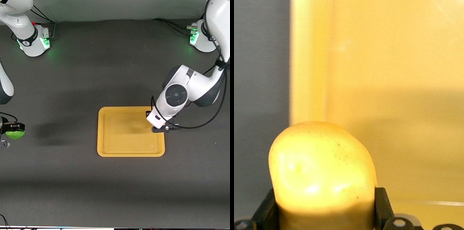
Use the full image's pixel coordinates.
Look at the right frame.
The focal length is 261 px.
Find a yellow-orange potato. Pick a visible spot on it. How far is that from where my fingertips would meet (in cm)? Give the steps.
Where the fingertips would meet: pixel (328, 212), depth ≈ 16.4 cm
Yellow-orange potato: pixel (321, 185), depth ≈ 13.5 cm
Forward = object depth − fingertip depth = 13.5 − 16.4 = -2.9 cm
Right of the fingertips ≈ -0.2 cm
Down from the fingertips ≈ -2.5 cm
Total distance = √(forward² + right² + down²) = √((-2.9)² + (-0.2)² + (-2.5)²) = 3.8 cm
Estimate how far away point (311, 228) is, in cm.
13.8
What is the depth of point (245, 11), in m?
0.214
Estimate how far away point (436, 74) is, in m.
0.224
